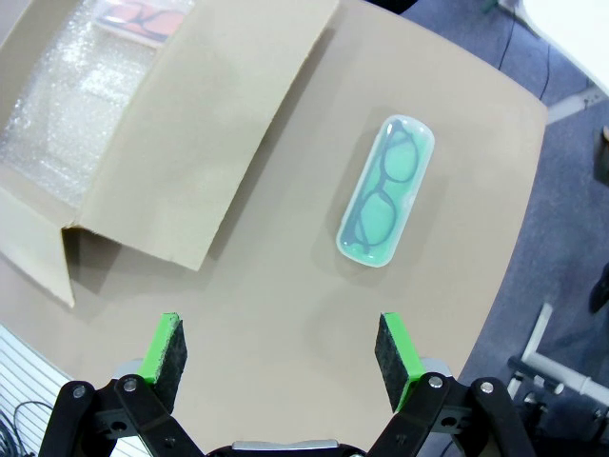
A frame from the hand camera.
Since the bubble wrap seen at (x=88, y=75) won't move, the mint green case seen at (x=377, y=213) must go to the left in the image to meet it.
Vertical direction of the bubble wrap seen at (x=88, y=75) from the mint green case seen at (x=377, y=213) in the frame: up
